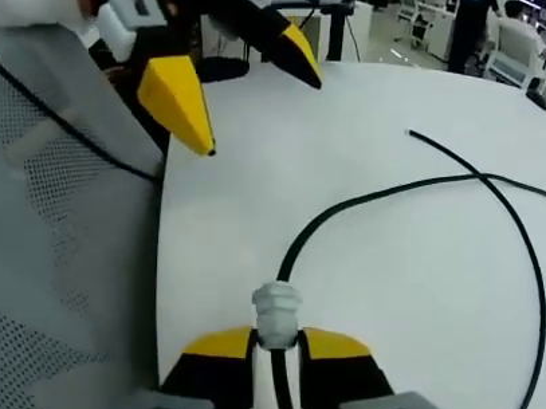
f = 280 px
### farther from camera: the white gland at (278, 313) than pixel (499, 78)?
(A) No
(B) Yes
(A) No

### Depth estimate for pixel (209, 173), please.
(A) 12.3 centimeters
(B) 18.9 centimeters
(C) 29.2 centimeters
(C) 29.2 centimeters

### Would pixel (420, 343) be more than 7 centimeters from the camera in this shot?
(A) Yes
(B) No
(A) Yes

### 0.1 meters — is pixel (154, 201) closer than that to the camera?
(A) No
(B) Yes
(A) No

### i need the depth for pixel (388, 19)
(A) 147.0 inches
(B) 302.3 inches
(A) 147.0 inches

